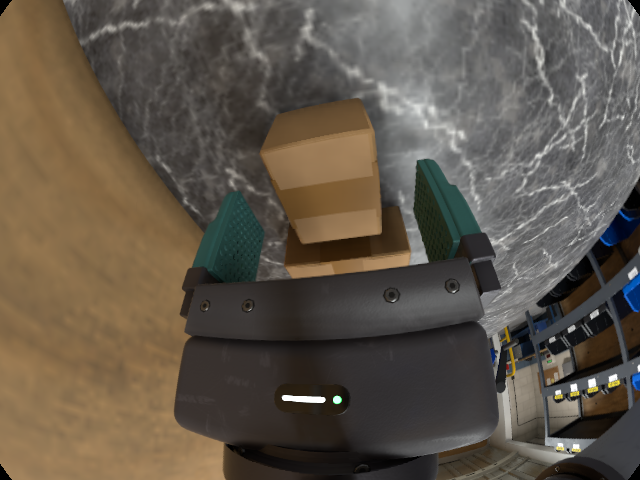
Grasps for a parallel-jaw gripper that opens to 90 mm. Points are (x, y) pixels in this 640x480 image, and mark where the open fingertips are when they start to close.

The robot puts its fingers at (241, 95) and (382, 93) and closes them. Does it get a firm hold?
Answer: No

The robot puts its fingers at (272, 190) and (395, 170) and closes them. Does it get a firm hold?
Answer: Yes

